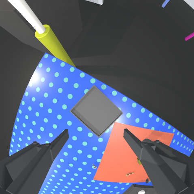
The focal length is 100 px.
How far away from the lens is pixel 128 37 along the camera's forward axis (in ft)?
3.91

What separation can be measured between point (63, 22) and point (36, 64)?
728 millimetres

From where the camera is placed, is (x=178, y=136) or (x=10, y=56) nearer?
(x=178, y=136)

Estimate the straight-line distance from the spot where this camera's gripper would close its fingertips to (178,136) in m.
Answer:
0.58

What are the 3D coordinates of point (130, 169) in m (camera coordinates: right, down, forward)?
(0.175, 0.382, 0.409)

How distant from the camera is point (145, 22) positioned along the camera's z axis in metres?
1.20

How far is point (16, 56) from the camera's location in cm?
115.5

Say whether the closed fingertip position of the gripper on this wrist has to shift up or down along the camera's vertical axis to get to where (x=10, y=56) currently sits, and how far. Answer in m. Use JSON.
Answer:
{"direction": "up", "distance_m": 0.751}

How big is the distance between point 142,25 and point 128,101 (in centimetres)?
152.1

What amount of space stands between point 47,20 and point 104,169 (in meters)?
1.05

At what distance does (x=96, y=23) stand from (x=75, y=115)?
1397mm

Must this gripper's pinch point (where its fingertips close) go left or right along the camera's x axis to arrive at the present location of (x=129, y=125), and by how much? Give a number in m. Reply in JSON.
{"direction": "right", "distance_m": 0.143}

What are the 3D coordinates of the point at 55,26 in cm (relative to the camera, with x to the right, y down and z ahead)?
(-36.7, -62.4, 67.7)

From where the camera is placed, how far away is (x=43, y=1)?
1.237ft

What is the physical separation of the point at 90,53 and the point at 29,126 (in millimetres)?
1075

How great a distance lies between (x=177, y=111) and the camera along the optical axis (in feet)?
3.98

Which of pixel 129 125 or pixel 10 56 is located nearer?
pixel 129 125

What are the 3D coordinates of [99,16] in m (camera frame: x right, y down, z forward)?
(0.033, -1.243, 1.180)

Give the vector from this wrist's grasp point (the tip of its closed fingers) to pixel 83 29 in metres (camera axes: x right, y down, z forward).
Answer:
(-0.190, -1.002, 1.035)

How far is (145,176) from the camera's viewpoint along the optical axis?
0.41m

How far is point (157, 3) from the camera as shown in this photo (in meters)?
1.20

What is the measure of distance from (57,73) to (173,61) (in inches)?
66.59

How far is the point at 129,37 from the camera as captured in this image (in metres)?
1.19

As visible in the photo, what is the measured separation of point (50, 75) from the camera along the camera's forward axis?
1.309 ft
